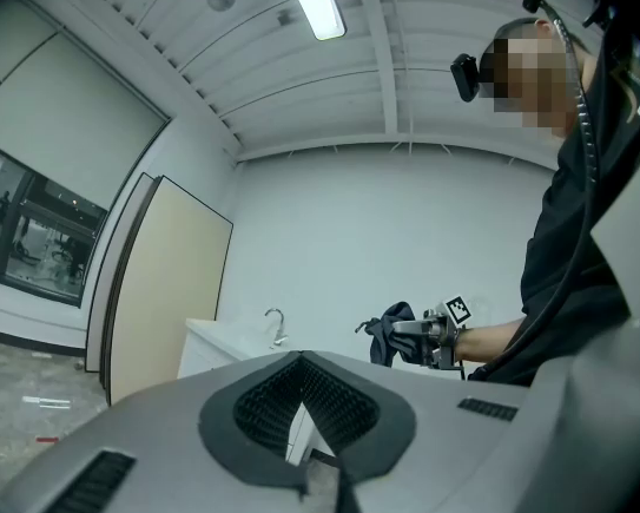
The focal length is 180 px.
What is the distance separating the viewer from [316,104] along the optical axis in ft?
5.05

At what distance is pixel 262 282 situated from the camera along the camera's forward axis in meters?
1.57

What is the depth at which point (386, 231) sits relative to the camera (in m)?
1.38

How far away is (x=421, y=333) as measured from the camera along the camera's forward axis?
1.071 feet

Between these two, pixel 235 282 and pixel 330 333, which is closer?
pixel 330 333

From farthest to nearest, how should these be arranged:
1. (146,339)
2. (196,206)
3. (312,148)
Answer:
(312,148) → (196,206) → (146,339)

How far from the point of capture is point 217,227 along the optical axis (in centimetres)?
173.6

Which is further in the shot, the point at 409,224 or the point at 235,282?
the point at 235,282

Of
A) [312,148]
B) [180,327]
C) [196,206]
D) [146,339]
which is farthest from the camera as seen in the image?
[312,148]

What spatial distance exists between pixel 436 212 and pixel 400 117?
1002mm

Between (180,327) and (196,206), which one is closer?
(180,327)

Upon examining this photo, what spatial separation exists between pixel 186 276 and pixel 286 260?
0.94 meters

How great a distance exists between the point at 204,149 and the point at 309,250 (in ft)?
6.35

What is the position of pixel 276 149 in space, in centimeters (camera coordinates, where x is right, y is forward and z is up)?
(-52.8, 202.7, 137.2)

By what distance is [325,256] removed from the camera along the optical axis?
1.46 m

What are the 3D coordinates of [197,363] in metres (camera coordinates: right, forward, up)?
(-0.796, 0.895, -0.712)

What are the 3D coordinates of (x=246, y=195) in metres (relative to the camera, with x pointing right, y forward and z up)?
(-0.924, 2.101, 0.798)

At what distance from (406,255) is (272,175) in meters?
1.78

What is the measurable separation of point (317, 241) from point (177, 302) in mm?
1354

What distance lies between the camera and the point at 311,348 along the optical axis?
1.23 metres

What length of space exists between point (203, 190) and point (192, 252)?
3.105ft

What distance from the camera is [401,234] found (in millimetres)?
1329

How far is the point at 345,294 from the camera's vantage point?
4.261 ft
